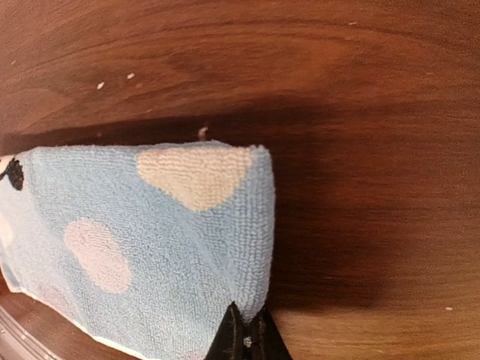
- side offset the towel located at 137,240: left: 49mm
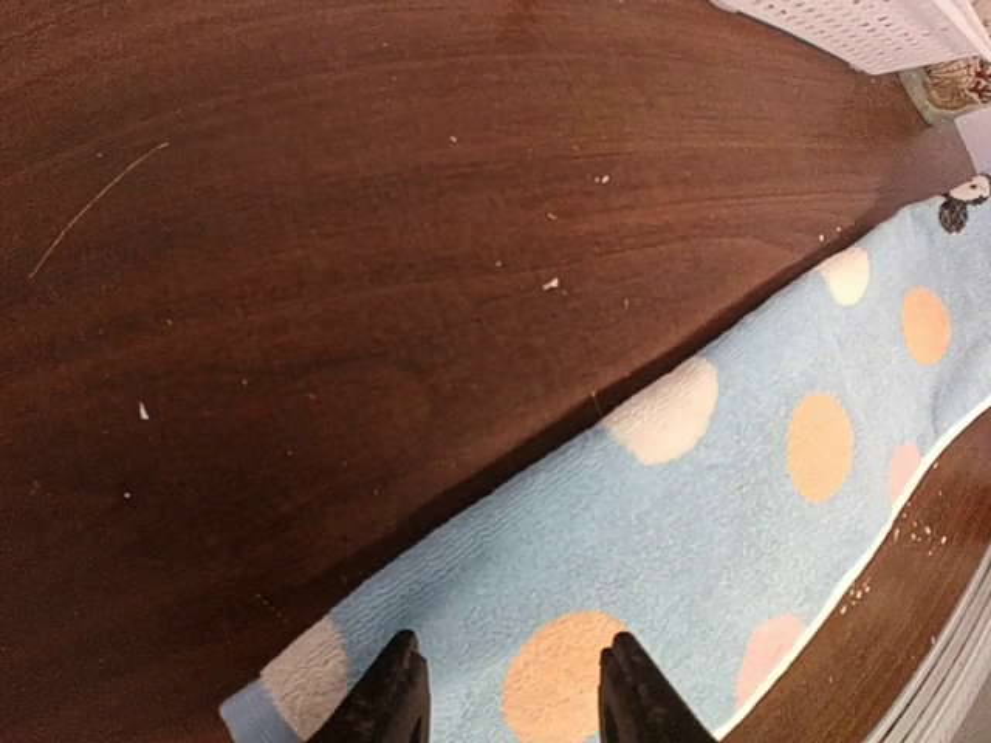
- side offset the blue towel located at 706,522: right: 64mm
